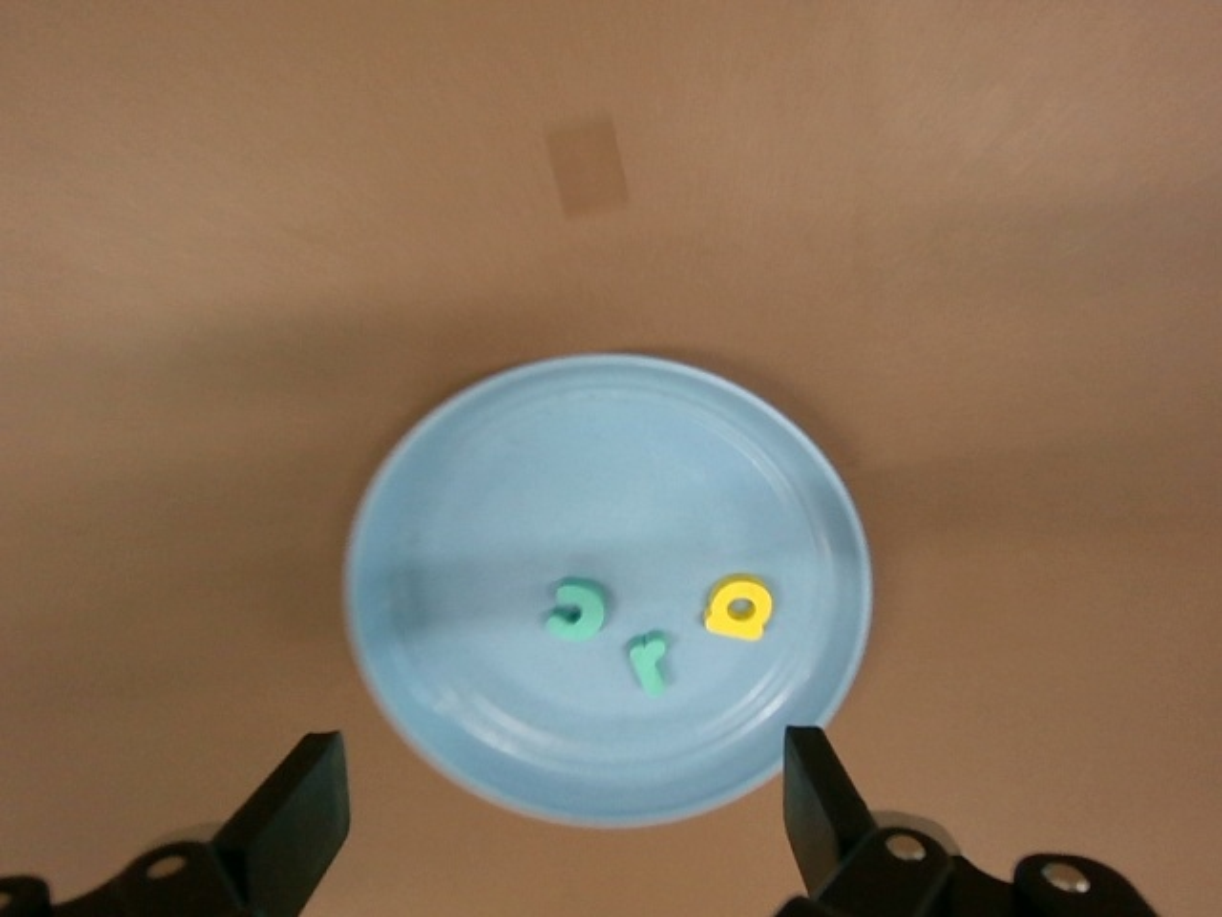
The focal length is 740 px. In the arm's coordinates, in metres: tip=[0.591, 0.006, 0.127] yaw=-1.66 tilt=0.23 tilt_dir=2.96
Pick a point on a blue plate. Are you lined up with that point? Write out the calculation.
Blue plate: pixel (638, 476)
Where the gripper would land: (596, 519)
Error right in the image ≈ 0.017 m
Error up in the image ≈ 0.018 m
Image right, in the arm's axes = (cos(yaw), sin(yaw)) = (cos(-1.66), sin(-1.66)) = (-0.089, -0.996)
Image up, in the arm's axes = (-sin(yaw), cos(yaw)) = (0.996, -0.089)
Move = error right * image right + error up * image up = 0.017 * (-0.089, -0.996) + 0.018 * (0.996, -0.089) = (0.016, -0.019) m
Target = tip + move = (0.591, 0.006) + (0.016, -0.019) = (0.607, -0.013) m
Length of the move = sqrt(0.016^2 + (-0.019)^2) = 0.025 m
Lined up (within 0.02 m)? 0.025 >= 0.02, so no
